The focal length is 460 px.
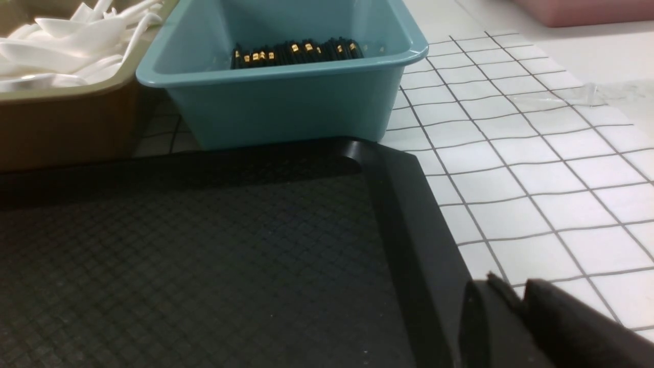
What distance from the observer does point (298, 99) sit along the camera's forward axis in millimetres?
323

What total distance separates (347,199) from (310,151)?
0.197ft

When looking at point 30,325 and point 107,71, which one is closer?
point 30,325

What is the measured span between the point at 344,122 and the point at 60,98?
20.1cm

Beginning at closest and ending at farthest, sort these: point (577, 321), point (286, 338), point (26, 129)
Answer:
1. point (577, 321)
2. point (286, 338)
3. point (26, 129)

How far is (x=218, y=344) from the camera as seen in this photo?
24.1 centimetres

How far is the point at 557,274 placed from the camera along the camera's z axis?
28.1 centimetres

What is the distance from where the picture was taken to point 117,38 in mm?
465

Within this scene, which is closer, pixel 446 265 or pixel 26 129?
pixel 446 265

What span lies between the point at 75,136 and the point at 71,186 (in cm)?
3.9

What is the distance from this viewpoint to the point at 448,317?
0.224m

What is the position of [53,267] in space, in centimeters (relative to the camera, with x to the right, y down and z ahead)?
(-17.9, 4.7, 29.5)

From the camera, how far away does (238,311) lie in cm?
25.5

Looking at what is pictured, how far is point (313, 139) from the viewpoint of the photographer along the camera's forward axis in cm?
36.1

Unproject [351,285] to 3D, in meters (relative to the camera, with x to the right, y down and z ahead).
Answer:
(0.008, 0.053, 0.262)

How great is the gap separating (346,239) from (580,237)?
0.501 ft

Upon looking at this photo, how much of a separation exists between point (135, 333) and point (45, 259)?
3.92 inches

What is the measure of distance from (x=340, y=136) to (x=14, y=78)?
0.288 m

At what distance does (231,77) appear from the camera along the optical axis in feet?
0.954

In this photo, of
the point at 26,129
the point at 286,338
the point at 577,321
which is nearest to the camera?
the point at 577,321

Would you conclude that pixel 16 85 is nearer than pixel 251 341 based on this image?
No

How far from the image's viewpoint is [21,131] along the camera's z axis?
35.3 centimetres

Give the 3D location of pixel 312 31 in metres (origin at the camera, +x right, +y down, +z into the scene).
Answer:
(-0.027, -0.176, 0.509)
